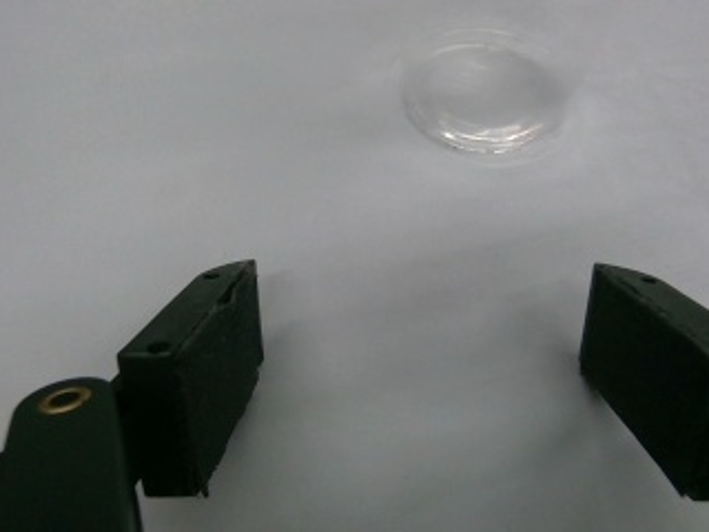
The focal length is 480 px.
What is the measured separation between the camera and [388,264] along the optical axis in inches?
4.59

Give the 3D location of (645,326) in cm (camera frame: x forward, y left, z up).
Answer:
(7.1, -4.5, -0.9)

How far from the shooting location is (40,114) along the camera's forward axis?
14.5 cm

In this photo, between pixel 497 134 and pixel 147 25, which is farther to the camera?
pixel 147 25

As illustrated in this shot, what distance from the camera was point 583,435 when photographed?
3.78 inches

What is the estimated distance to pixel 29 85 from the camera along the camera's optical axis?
15.2 centimetres

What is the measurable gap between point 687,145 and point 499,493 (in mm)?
111

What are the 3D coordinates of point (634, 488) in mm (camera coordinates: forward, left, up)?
(91, -55, -44)

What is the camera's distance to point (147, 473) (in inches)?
2.56

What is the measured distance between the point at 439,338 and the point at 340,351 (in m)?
0.023

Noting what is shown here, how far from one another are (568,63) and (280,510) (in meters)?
0.150

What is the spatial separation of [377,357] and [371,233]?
0.032 m

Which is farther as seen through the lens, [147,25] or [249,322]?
[147,25]

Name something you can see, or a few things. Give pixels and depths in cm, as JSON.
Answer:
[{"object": "cup", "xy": [481, 91], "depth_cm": 14.4}]

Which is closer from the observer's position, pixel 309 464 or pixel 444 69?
pixel 309 464

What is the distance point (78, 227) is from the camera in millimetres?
125

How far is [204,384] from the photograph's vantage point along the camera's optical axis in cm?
6.8

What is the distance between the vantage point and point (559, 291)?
11.2 centimetres
